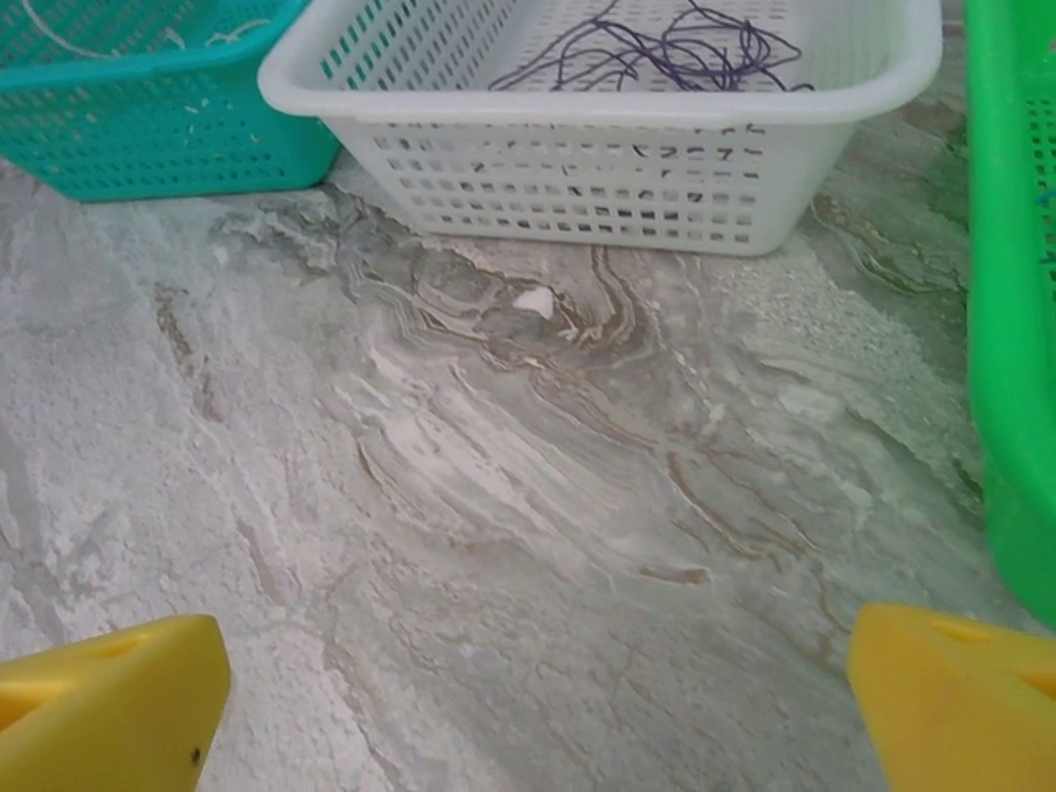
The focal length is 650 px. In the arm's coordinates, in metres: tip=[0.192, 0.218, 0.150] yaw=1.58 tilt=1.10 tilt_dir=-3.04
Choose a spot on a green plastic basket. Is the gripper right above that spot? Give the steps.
Green plastic basket: at (1010, 32)
Going straight down, the gripper lands at: (614, 766)
Error right in the image ≈ 0.163 m
Error up in the image ≈ 0.203 m
Image right, in the arm's axes = (cos(yaw), sin(yaw)) = (cos(1.58), sin(1.58)) = (-0.009, 1.000)
Image up, in the arm's axes = (-sin(yaw), cos(yaw)) = (-1.000, -0.009)
Move = error right × image right + error up × image up = 0.163 × (-0.009, 1.000) + 0.203 × (-1.000, -0.009) = (-0.204, 0.161) m
Goal = tip + move = (0.192, 0.218) + (-0.204, 0.161) = (-0.012, 0.379) m
Length of the move = √((-0.204)² + 0.161²) = 0.260 m
Lined up (within 0.02 m)? 0.260 ≥ 0.02, so no
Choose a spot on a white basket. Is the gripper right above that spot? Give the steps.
White basket: at (639, 169)
Going straight down, the gripper lands at: (614, 766)
Error right in the image ≈ 0.034 m
Error up in the image ≈ 0.199 m
Image right, in the arm's axes = (cos(yaw), sin(yaw)) = (cos(1.58), sin(1.58)) = (-0.009, 1.000)
Image up, in the arm's axes = (-sin(yaw), cos(yaw)) = (-1.000, -0.009)
Move = error right × image right + error up × image up = 0.034 × (-0.009, 1.000) + 0.199 × (-1.000, -0.009) = (-0.199, 0.032) m
Goal = tip + move = (0.192, 0.218) + (-0.199, 0.032) = (-0.007, 0.250) m
Length of the move = √((-0.199)² + 0.032²) = 0.202 m
Lined up (within 0.02 m)? 0.202 ≥ 0.02, so no
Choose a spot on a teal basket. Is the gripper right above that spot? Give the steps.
Teal basket: at (129, 98)
Going straight down, the gripper lands at: (614, 766)
Error right in the image ≈ -0.215 m
Error up in the image ≈ 0.296 m
Image right, in the arm's axes = (cos(yaw), sin(yaw)) = (cos(1.58), sin(1.58)) = (-0.009, 1.000)
Image up, in the arm's axes = (-sin(yaw), cos(yaw)) = (-1.000, -0.009)
Move = error right × image right + error up × image up = -0.215 × (-0.009, 1.000) + 0.296 × (-1.000, -0.009) = (-0.294, -0.218) m
Goal = tip + move = (0.192, 0.218) + (-0.294, -0.218) = (-0.102, 0.000) m
Length of the move = √((-0.294)² + (-0.218)²) = 0.366 m
Lined up (within 0.02 m)? 0.366 ≥ 0.02, so no
